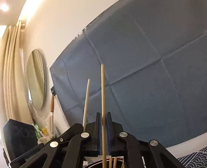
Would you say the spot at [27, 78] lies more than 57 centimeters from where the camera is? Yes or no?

yes

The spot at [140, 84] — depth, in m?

Around 0.308 meters.

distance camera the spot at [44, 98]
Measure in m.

I'd say 0.678 meters.

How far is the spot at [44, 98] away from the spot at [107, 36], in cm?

Around 64.3 centimeters.

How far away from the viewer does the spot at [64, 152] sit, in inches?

Looks like 2.3 inches.

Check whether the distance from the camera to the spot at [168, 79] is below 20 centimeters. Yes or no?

no

